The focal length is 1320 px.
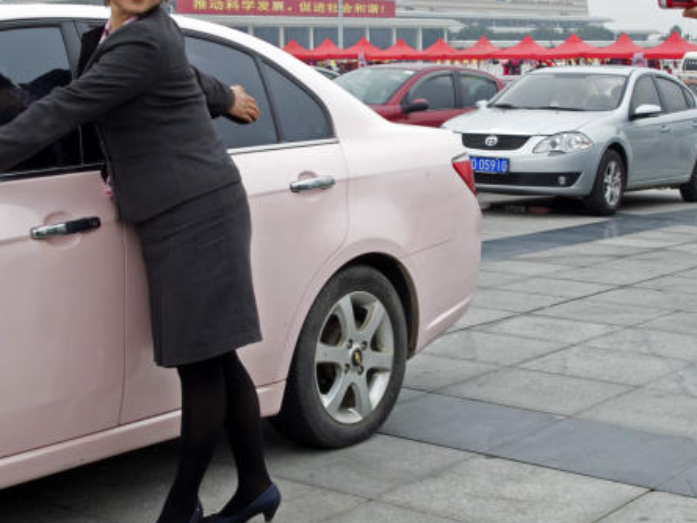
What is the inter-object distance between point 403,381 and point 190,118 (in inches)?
88.6

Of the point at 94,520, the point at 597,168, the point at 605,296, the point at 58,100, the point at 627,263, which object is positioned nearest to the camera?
the point at 58,100

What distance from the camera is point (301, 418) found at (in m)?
4.69

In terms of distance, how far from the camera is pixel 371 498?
14.3 ft

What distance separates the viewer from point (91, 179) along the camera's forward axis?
385 cm

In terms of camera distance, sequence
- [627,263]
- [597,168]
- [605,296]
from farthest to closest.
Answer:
1. [597,168]
2. [627,263]
3. [605,296]

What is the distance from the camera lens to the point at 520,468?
4671 mm

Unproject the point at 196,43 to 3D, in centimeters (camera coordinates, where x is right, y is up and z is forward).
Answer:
(-52, 74, 447)

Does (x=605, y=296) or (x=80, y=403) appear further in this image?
(x=605, y=296)

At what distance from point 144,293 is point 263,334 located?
61cm

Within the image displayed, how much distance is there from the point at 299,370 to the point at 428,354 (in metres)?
2.14

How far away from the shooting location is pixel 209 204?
3685 millimetres

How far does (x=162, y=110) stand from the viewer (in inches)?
143

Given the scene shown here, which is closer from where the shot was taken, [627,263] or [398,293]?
[398,293]

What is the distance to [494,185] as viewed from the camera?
1337cm

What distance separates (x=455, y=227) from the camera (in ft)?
17.4

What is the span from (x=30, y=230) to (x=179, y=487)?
33.5 inches

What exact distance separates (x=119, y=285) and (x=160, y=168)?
418 mm

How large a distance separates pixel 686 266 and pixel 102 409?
6.82 meters

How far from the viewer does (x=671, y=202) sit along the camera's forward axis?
50.8 feet

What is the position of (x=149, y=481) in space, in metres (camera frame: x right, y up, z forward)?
(-0.68, -0.76, 4.56)

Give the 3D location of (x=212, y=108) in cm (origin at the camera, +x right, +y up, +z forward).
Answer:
(-43, 48, 412)

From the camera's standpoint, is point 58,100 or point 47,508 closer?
point 58,100
